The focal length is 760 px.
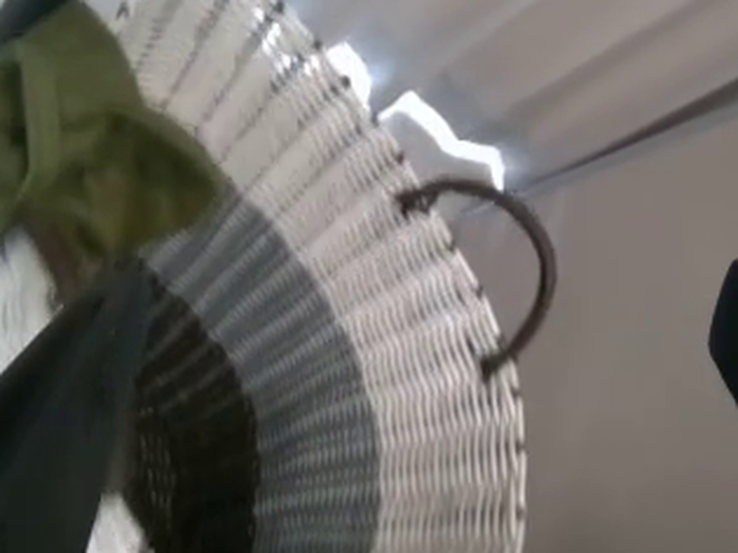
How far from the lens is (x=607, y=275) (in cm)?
118.0

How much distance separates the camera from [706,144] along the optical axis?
1144 millimetres

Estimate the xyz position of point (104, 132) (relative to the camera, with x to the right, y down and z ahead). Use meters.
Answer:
(-0.102, -0.055, 0.294)

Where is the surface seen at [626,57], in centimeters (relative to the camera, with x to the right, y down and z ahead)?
(43.9, -37.3, 130.1)

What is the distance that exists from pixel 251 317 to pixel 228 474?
0.167 meters

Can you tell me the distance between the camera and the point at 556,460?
1.126 metres

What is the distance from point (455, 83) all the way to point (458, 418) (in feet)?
3.086

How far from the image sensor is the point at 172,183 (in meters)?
0.335

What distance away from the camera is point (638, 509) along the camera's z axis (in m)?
1.019

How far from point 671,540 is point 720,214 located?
46.3 cm

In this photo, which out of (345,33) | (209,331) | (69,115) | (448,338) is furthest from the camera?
(345,33)

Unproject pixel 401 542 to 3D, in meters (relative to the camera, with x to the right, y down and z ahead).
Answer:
(0.024, 0.198, 0.558)

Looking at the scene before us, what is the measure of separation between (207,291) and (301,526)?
227mm

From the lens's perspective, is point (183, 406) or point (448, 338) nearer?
point (448, 338)

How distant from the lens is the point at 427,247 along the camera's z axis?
55.3 cm

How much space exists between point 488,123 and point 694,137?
1.341 feet

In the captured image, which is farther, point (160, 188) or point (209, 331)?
point (209, 331)

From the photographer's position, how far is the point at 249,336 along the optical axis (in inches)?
27.34

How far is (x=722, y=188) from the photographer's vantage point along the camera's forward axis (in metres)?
1.100

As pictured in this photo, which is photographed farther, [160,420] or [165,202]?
[160,420]

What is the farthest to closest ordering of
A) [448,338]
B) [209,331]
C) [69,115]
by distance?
[209,331] → [448,338] → [69,115]

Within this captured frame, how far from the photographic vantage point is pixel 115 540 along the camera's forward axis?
0.323 meters

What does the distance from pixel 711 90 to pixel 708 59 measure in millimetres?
81
